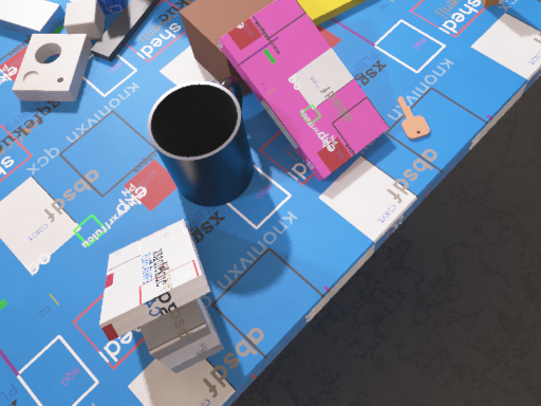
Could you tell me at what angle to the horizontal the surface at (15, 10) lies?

0 degrees

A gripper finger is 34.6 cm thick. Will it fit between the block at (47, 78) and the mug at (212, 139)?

no

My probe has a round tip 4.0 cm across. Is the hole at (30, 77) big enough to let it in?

no

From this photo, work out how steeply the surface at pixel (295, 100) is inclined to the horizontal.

28 degrees

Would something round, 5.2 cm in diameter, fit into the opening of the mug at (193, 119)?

yes

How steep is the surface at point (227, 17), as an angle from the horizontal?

0 degrees

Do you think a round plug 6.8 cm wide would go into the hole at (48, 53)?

no

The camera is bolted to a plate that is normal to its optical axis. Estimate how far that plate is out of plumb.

63 degrees

